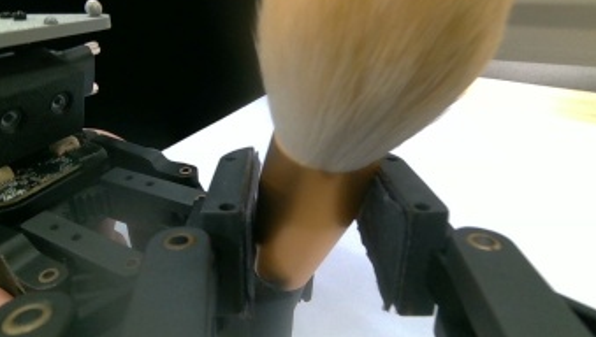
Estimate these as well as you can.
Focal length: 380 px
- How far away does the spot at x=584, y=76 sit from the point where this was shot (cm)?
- ~126.6 cm
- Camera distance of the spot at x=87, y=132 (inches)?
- ~6.6 in
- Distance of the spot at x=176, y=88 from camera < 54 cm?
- no
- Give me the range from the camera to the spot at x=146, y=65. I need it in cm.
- ~106.4 cm
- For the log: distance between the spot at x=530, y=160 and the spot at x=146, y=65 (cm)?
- ~101.4 cm
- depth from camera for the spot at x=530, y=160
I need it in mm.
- ~316 mm
